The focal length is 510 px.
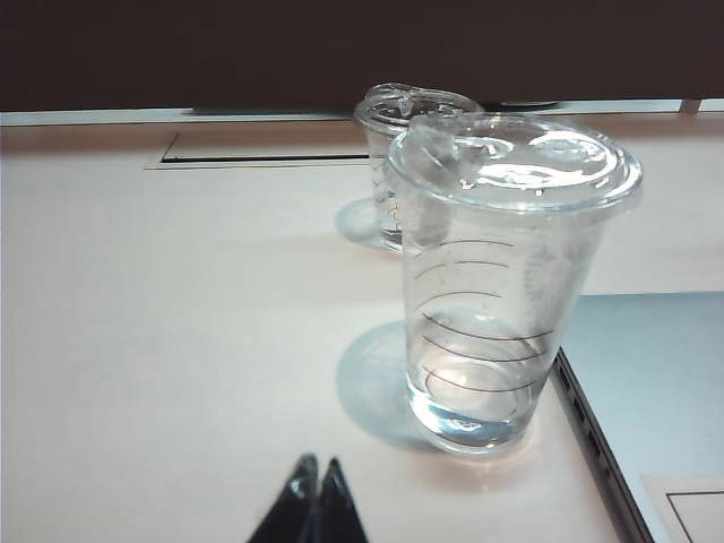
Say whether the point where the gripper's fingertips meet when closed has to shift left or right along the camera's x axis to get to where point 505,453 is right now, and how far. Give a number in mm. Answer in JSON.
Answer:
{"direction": "right", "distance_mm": 77}

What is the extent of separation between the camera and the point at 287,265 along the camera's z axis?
1.329 feet

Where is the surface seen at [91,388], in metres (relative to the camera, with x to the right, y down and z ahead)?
(-0.161, 0.066, 0.296)

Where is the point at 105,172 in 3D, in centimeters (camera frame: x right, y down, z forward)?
(-28.5, -10.8, 55.4)

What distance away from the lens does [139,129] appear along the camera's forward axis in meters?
0.667

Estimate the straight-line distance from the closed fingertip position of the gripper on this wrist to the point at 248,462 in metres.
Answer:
0.178

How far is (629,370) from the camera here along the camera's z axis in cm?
28.0

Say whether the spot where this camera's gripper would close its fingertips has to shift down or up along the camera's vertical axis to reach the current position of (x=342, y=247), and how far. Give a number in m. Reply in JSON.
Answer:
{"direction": "up", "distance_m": 0.059}

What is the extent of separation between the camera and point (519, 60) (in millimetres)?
667

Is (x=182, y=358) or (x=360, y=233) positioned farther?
(x=360, y=233)

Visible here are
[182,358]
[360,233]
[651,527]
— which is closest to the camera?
[651,527]

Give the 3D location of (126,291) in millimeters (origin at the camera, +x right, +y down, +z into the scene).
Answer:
(-179, 13, 376)

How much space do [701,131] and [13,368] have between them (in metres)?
0.776

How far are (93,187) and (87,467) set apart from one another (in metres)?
0.356

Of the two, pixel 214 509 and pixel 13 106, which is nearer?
pixel 214 509

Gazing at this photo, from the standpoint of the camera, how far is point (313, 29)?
629 millimetres

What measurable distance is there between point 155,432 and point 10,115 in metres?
0.611

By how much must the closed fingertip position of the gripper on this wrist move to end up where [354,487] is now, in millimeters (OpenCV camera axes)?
(1, 64, 150)

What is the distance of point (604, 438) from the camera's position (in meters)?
0.246

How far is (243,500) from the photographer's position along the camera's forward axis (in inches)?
9.39

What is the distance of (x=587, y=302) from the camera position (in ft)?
1.076

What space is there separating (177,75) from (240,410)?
0.522 m

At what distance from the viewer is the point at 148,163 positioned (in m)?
0.576

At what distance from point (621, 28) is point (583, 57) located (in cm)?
5.3

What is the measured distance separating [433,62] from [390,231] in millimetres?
342

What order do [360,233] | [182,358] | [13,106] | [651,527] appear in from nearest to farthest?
[651,527] < [182,358] < [360,233] < [13,106]
